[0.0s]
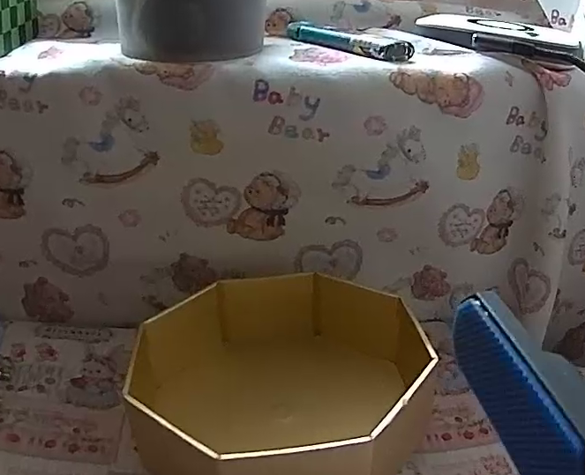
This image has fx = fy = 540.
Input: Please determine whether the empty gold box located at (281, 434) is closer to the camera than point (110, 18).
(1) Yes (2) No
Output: 1
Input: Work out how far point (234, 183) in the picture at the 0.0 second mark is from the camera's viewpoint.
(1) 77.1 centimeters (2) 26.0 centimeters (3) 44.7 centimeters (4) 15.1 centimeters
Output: 2
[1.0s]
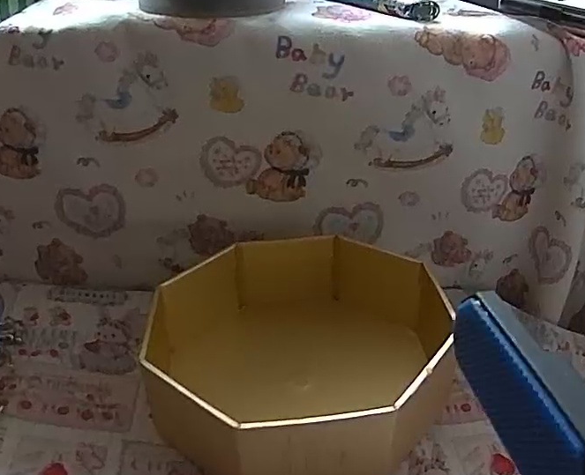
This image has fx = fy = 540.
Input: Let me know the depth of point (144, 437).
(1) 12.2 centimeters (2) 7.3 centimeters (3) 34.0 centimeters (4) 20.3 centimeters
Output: 4
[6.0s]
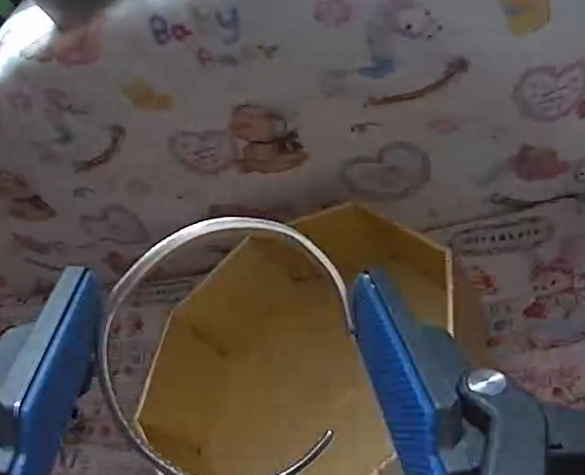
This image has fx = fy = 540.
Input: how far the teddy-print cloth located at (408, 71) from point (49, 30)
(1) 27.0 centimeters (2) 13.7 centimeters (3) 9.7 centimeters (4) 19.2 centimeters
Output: 2
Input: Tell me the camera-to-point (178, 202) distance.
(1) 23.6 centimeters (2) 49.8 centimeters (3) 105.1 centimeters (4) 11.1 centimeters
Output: 1
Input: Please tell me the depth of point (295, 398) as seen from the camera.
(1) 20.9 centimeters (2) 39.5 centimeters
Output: 1
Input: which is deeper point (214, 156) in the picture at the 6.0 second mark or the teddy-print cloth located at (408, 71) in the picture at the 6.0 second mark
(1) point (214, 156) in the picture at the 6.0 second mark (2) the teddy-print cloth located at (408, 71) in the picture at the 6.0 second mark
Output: 1
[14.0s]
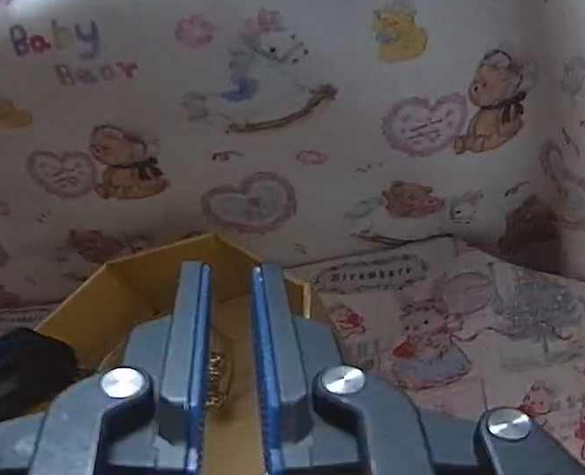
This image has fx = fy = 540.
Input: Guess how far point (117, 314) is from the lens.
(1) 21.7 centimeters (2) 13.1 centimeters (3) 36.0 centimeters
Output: 1
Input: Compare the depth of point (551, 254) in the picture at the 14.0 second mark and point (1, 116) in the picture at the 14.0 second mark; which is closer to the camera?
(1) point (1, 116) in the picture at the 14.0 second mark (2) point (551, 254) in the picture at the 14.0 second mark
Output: 1
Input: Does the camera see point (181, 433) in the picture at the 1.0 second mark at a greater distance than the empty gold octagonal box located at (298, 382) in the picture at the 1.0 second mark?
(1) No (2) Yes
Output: 1
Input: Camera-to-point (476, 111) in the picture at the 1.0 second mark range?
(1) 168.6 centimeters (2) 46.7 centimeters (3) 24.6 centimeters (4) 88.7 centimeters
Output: 3
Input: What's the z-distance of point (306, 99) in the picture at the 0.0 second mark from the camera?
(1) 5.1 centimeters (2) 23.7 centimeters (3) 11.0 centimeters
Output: 2
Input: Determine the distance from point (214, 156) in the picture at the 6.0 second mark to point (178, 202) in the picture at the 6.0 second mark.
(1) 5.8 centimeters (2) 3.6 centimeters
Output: 2
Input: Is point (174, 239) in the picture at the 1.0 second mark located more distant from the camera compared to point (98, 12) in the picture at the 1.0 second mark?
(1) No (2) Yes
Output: 2
